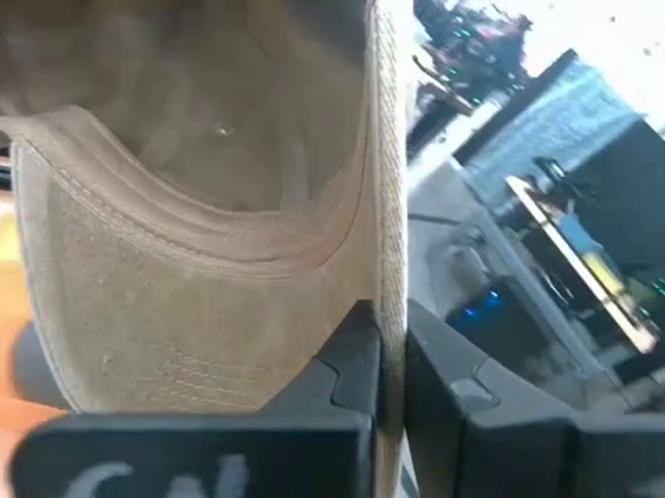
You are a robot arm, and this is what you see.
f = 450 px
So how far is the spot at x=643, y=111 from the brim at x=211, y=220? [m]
3.91
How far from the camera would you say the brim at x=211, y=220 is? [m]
0.17
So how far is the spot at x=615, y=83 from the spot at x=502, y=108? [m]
0.80
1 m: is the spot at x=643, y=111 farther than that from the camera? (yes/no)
Yes.
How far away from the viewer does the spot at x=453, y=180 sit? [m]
3.58
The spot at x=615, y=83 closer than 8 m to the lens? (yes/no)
Yes.
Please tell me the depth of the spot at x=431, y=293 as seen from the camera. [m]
3.28
